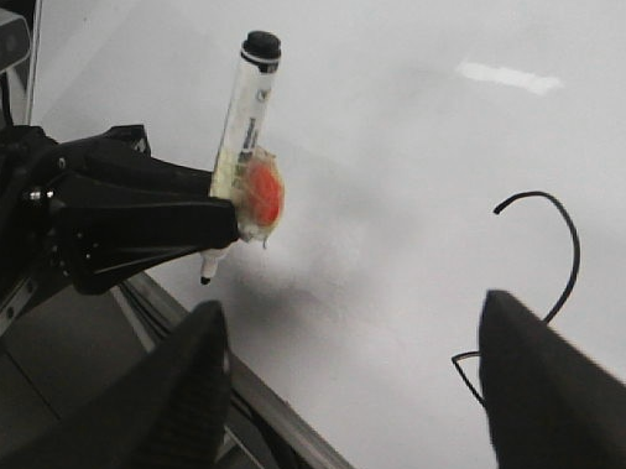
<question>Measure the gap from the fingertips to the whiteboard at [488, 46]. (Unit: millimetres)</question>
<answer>206 mm</answer>
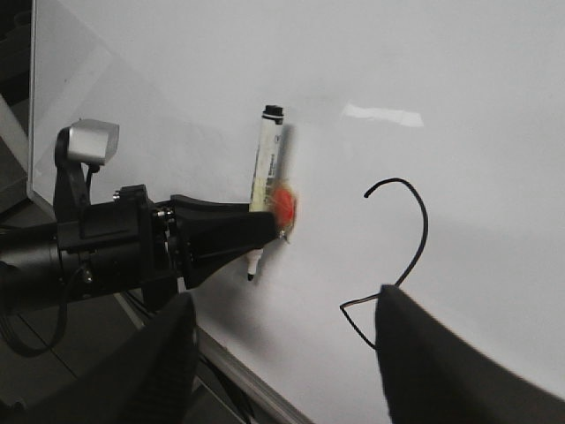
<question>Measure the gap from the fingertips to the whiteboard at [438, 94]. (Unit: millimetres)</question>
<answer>173 mm</answer>
